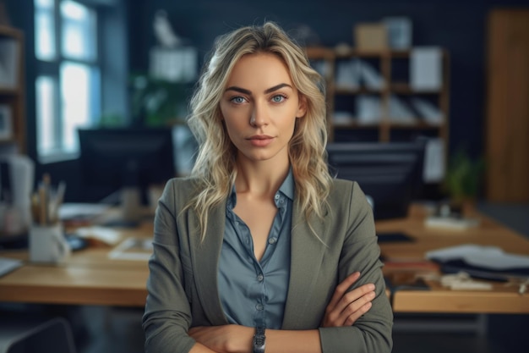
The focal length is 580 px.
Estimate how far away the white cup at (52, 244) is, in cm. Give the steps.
Endpoints: (28, 246), (69, 246)
Real size ≈ 14.0 cm
Apparent size = 69 - 28 = 41 px
Distance = focal length · real size / apparent size = 580 · 14.0 / 41 = 198.0 cm
